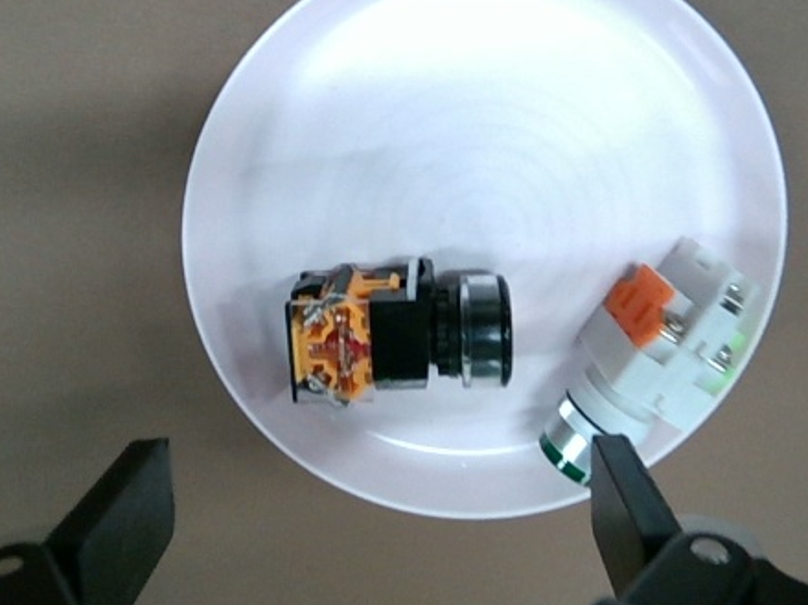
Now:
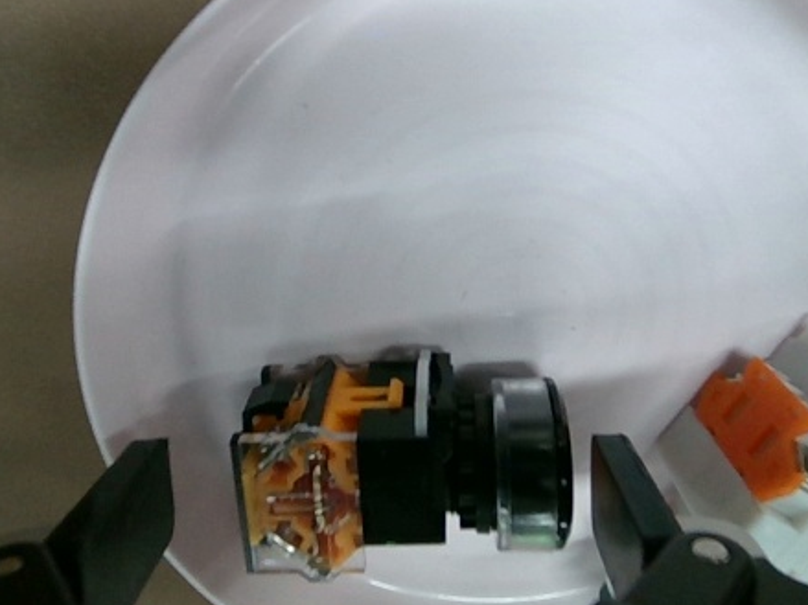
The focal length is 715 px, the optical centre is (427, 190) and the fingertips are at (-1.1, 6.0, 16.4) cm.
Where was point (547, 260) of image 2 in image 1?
[499, 196]
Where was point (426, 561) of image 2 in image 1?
[413, 409]
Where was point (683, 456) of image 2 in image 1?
[596, 335]
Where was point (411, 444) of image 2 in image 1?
[405, 305]
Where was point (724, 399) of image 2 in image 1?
[623, 294]
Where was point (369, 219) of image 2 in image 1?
[377, 165]
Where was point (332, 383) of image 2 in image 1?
[350, 278]
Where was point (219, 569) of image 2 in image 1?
[276, 406]
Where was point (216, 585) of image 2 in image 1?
[273, 422]
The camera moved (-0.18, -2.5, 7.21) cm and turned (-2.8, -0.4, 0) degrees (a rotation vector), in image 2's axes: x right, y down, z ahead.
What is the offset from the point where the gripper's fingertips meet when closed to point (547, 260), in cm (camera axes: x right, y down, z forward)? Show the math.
Match in image 1: (499, 196)
Lens distortion: small
With the camera's turn undone = (499, 196) rotated by (2.8, 0.4, 0) degrees = (504, 161)
Parallax in y = 161 - 260 = -99 px
Pixels from centre = 161 - 190 = -29 px
Depth = (focal length × move down - pixels from centre × move ahead) / parallax = (715 × (-2.5) - (-29) × 7.21) / (-99) = (-1787.5 - (-209.09)) / (-99) = -1578.41 / (-99) = 15.9 cm
Right of the camera = (x - centre x) × depth / focal length = (547 - 427) × 15.9 / 715 = 2.7 cm
Down from the camera = (y - centre y) × depth / focal length = (260 - 190) × 15.9 / 715 = 1.6 cm
From the fingertips = (right, down, depth) - fingertips = (2.7, 1.6, 15.9) - (-1.1, 6.0, 16.4) = (3.8, -4.4, -0.5) cm
Between the fingers? no
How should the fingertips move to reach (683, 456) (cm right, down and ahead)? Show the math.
Match in image 1: (596, 335)
Lens distortion: small
With the camera's turn undone = (596, 335) rotated by (2.8, 0.4, 0) degrees = (600, 299)
Parallax in y = 299 - 456 = -157 px
Pixels from centre = 299 - 190 = 109 px
Depth = (focal length × move down - pixels from centre × move ahead) / parallax = (715 × (-2.5) - 109 × 7.21) / (-157) = (-1787.5 - 785.89) / (-157) = -2573.39 / (-157) = 16.4 cm
Right of the camera = (x - centre x) × depth / focal length = (683 - 427) × 16.4 / 715 = 5.9 cm
Down from the camera = (y - centre y) × depth / focal length = (456 - 190) × 16.4 / 715 = 6.1 cm
From the fingertips = (right, down, depth) - fingertips = (5.9, 6.1, 16.4) - (-1.1, 6.0, 16.4) = (7.0, 0.1, 0.0) cm
Between the fingers? no
